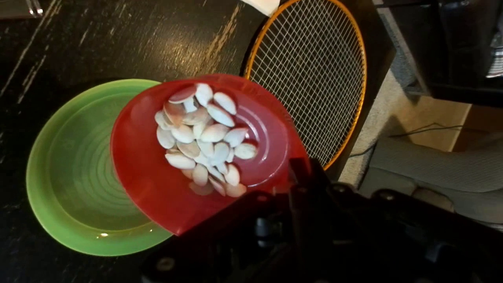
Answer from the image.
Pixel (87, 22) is 0.0 cm above the table.
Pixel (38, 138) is 1.6 cm above the table.
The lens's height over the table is 30.5 cm.
